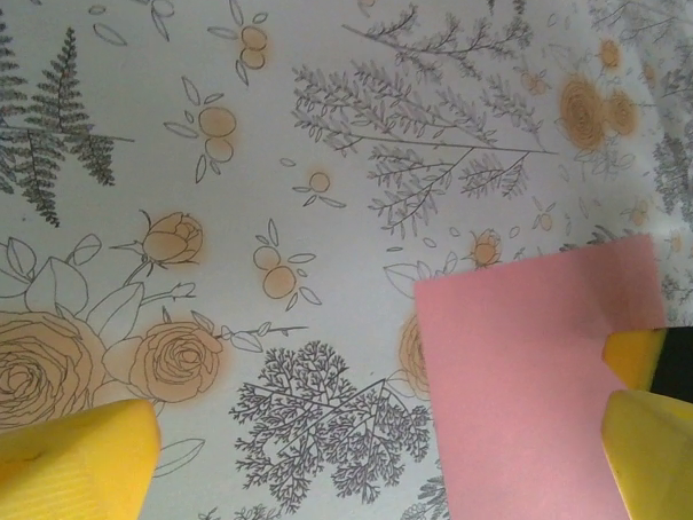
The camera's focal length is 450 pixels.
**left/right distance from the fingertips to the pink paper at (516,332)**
right: 7.1 centimetres

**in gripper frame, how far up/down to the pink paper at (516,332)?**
down: 6.1 centimetres

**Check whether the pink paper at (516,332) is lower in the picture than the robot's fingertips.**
no

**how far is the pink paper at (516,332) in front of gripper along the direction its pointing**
11.5 centimetres

